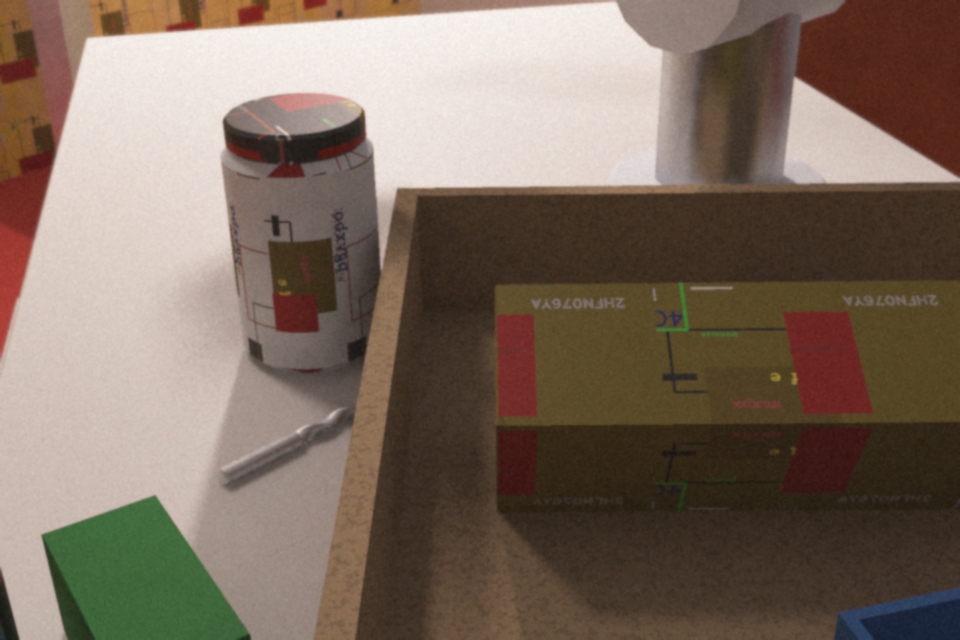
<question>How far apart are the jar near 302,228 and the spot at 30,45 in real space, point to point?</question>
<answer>about 2.795 metres</answer>
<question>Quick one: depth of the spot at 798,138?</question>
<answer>about 0.938 metres</answer>
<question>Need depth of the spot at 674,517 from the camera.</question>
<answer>about 0.506 metres</answer>
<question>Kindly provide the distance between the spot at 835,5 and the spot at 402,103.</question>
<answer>about 0.422 metres</answer>
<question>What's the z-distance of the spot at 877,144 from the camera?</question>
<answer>about 0.923 metres</answer>
